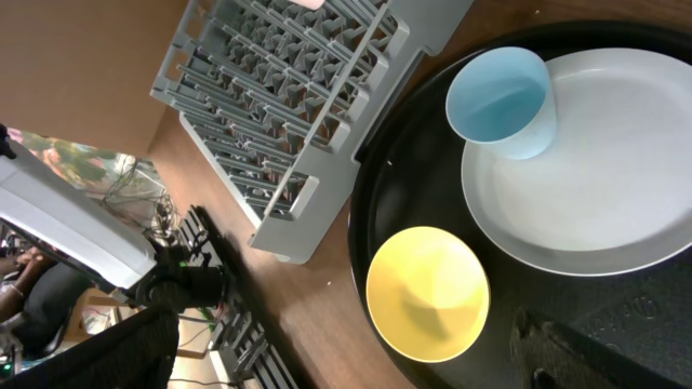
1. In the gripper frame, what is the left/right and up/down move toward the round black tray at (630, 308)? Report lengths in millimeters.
right: 216 mm and down: 116 mm
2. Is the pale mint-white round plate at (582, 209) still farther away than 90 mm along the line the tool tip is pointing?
yes
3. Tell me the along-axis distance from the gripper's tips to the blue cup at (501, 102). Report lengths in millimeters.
approx. 251 mm
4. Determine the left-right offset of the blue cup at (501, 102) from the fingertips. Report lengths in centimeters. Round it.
right: 14 cm
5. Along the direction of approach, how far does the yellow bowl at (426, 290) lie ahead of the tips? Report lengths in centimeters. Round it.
approx. 22 cm
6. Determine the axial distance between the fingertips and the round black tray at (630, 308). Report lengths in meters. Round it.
approx. 0.13 m
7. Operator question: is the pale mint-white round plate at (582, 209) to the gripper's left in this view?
no
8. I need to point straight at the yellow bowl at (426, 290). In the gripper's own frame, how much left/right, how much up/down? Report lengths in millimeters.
right: 85 mm and down: 170 mm
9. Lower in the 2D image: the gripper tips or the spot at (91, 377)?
the spot at (91, 377)
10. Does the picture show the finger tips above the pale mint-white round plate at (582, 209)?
no
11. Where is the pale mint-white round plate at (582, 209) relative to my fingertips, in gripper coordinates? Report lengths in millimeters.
right: 199 mm, down: 61 mm and forward: 189 mm
